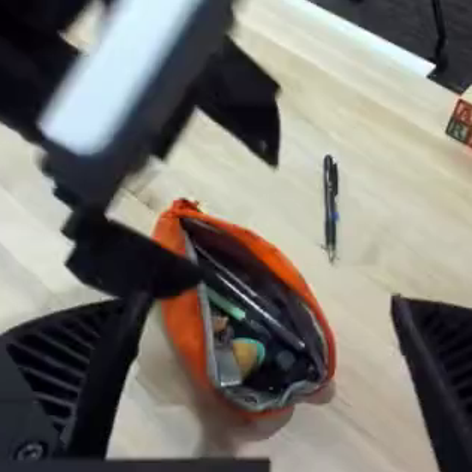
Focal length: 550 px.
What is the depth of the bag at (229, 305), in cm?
48.1
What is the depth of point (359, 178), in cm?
64.9
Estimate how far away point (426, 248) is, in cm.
60.0
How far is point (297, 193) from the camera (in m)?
0.634
